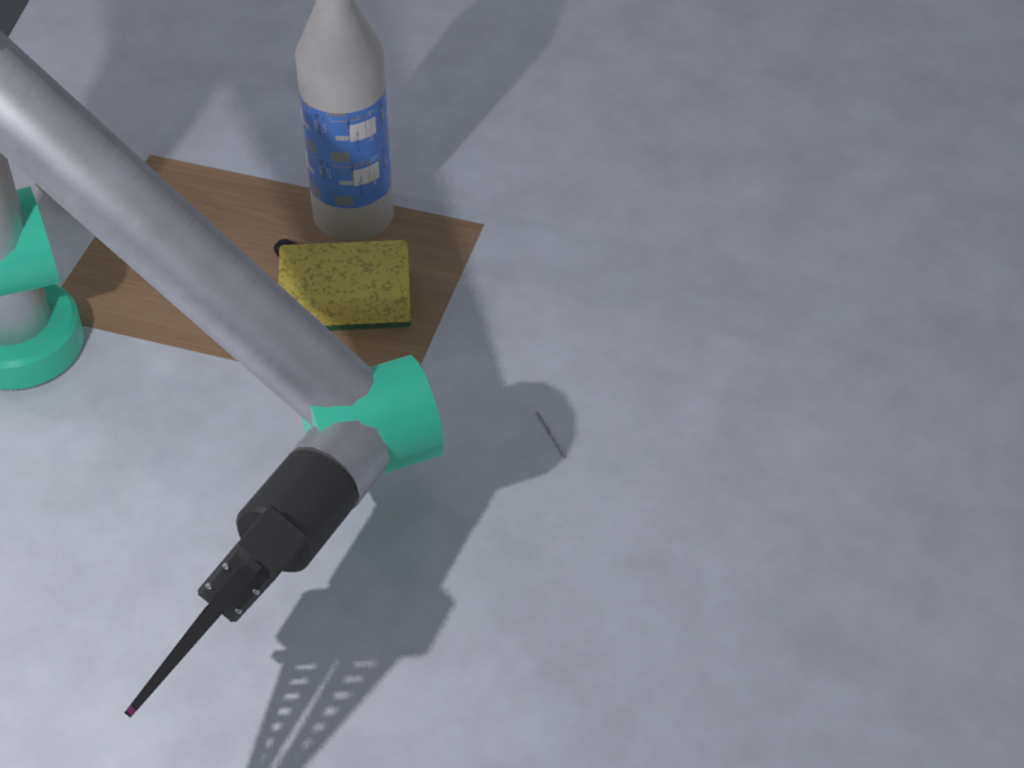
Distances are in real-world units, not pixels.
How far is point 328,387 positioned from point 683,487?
31.7cm

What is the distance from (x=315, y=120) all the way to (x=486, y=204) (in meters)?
0.206

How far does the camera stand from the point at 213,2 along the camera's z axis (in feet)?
5.897

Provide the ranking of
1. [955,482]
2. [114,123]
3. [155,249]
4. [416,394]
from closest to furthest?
1. [155,249]
2. [416,394]
3. [955,482]
4. [114,123]

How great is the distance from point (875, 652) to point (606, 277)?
1.445ft

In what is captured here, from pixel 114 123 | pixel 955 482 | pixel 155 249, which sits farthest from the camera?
pixel 114 123

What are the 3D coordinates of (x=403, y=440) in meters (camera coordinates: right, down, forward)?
(-0.081, 0.042, 1.245)

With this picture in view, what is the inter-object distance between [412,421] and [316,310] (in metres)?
0.248

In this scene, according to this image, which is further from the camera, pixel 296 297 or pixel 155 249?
pixel 296 297

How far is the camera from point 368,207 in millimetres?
1527

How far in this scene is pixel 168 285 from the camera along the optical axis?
118.6 centimetres

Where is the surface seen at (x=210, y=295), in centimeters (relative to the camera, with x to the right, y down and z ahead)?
(-21.4, -6.3, 118.8)

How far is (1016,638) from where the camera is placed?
1.269m

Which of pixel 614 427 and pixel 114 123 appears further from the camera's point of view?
pixel 114 123

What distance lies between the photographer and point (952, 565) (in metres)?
1.313

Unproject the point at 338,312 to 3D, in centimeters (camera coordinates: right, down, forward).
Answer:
(-15.1, -6.2, 145.7)

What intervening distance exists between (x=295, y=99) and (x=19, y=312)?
0.420 metres

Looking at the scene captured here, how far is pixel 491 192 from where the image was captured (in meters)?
1.599

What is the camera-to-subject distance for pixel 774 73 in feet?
5.650

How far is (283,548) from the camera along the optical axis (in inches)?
44.73

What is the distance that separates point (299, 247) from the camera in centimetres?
148.9

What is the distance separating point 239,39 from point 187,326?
41.6cm

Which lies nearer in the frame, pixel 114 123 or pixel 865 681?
pixel 865 681
